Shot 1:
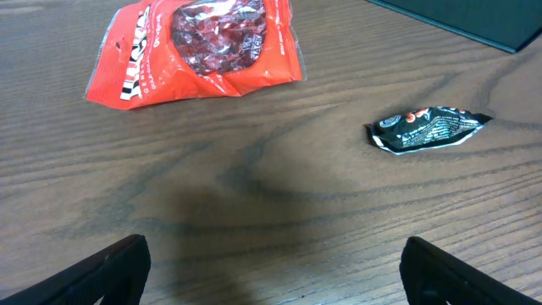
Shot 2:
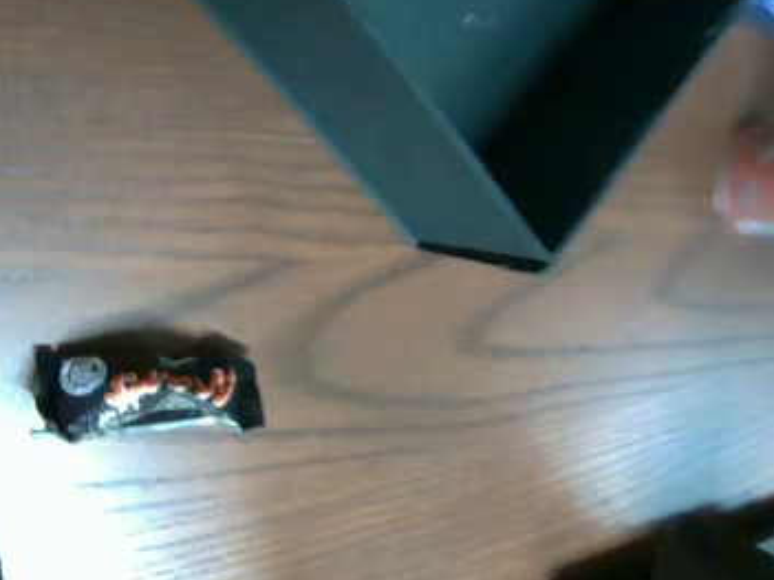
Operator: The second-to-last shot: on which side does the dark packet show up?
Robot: right
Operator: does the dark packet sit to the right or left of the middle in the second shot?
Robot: left
